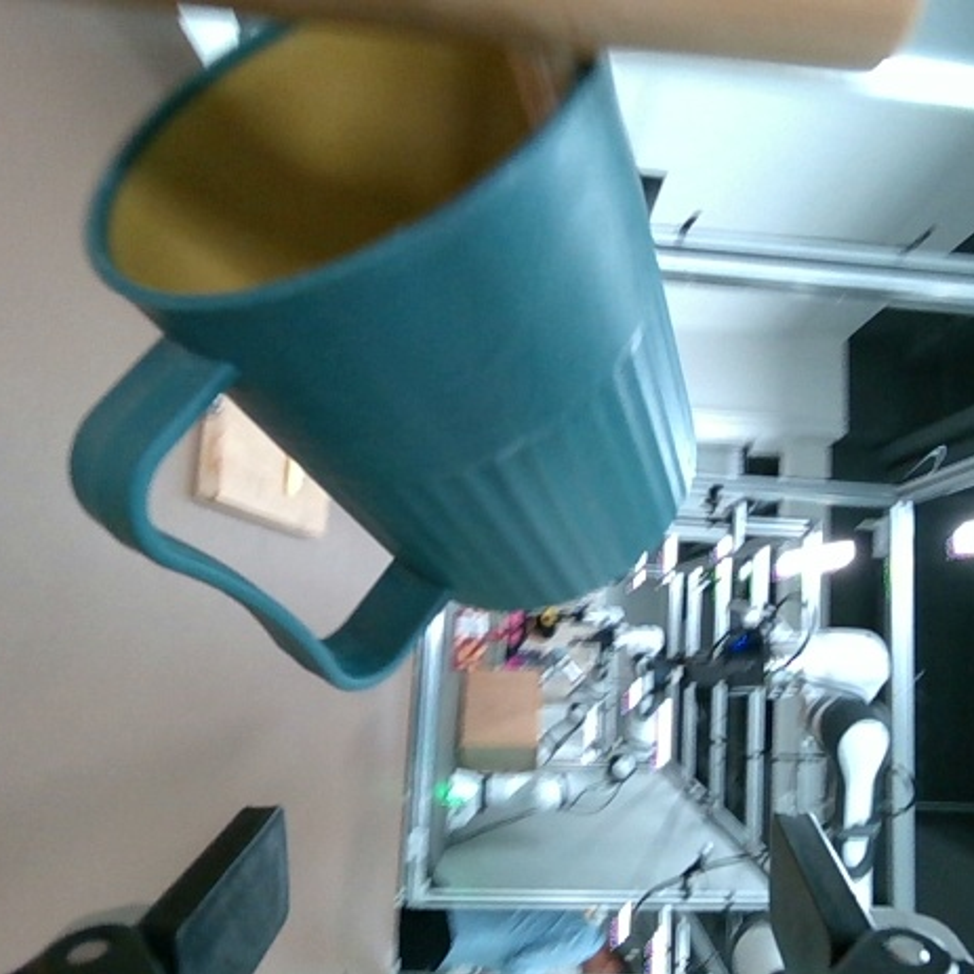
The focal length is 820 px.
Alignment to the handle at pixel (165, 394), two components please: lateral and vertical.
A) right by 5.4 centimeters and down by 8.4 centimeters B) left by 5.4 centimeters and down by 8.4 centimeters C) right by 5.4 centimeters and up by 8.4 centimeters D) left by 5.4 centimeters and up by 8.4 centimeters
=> D
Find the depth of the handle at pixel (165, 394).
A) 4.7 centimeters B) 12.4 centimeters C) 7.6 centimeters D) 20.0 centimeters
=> B
